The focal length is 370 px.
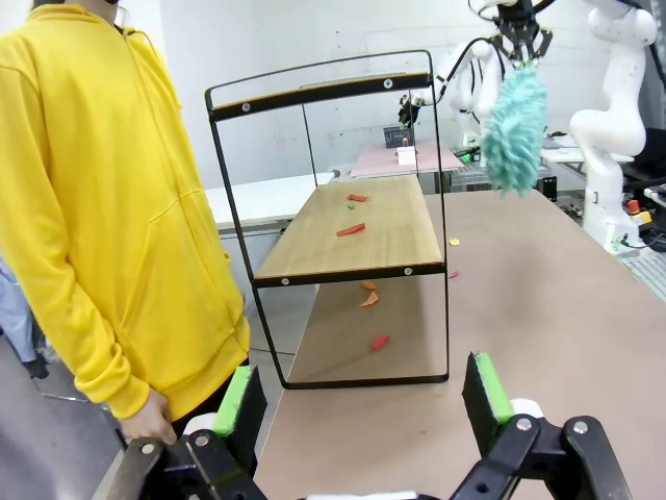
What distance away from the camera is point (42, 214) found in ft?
1.09

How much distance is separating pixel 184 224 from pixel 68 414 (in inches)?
75.87

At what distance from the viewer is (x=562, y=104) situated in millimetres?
2968

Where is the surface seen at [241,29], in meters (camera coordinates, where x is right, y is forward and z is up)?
(-0.798, 2.530, 1.924)

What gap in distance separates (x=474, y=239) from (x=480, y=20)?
10.242 ft

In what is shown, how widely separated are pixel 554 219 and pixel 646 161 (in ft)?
7.91

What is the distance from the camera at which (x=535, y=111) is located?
0.42 metres

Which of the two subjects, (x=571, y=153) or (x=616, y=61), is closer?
(x=616, y=61)

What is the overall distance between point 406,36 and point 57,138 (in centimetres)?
335.0

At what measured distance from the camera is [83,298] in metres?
0.39

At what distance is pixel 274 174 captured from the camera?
10.586ft

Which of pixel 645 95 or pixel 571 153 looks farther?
pixel 645 95

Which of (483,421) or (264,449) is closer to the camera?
(483,421)

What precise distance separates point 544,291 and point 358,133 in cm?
309.3

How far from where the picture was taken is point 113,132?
1.350ft

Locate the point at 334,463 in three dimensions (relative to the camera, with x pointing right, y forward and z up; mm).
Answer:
(-7, 346, -196)

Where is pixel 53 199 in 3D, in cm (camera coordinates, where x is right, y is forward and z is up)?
(-33.8, 34.6, 8.2)

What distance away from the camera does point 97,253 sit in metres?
0.42

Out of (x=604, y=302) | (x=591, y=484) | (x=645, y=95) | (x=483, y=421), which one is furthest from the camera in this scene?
(x=645, y=95)

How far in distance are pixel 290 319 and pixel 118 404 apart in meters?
1.69

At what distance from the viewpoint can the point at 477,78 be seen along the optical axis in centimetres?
218.6

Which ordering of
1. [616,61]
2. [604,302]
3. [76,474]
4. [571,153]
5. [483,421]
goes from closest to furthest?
[483,421]
[604,302]
[616,61]
[76,474]
[571,153]

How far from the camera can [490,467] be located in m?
0.08
